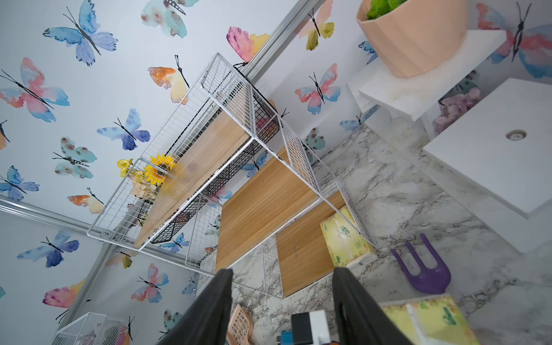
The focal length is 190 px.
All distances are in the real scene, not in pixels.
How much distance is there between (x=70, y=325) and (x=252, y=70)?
32.16 inches

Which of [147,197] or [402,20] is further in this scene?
[147,197]

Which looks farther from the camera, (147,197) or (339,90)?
(339,90)

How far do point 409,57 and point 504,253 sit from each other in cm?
34.4

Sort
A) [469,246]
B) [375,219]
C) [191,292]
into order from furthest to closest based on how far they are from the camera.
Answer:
[191,292] → [375,219] → [469,246]

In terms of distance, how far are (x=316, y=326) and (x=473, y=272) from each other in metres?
0.314

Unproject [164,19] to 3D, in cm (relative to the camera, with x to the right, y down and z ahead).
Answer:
(-27.3, -34.2, 46.4)

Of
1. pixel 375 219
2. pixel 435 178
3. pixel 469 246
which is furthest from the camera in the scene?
pixel 375 219

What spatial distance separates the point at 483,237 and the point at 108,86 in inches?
35.81

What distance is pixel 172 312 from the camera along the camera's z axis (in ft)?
2.712

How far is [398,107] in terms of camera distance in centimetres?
32.8

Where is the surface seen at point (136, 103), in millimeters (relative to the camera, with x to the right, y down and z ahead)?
(-407, -185, 558)

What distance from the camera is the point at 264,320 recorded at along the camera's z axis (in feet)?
1.869

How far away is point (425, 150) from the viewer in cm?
33.9

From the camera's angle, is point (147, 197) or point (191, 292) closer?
point (147, 197)

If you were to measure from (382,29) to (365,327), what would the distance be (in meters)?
0.350

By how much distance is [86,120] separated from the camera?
21.89 inches

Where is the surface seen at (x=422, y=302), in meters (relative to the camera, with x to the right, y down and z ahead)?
(0.169, 0.143, 0.225)

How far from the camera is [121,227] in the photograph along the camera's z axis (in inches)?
30.72

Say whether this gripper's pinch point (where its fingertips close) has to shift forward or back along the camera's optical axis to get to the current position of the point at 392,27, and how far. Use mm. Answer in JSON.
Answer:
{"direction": "forward", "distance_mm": 180}

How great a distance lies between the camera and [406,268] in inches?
15.60

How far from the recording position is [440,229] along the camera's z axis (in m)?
0.396

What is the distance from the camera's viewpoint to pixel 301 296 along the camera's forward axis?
52.8 centimetres

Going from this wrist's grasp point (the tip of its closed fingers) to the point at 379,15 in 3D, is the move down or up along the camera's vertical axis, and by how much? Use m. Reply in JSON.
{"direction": "up", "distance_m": 0.275}

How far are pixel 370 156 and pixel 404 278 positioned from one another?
0.319 meters

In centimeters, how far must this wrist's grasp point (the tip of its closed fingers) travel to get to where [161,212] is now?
31.5

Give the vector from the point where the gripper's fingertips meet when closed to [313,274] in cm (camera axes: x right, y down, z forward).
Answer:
(9.7, 21.0, 42.5)
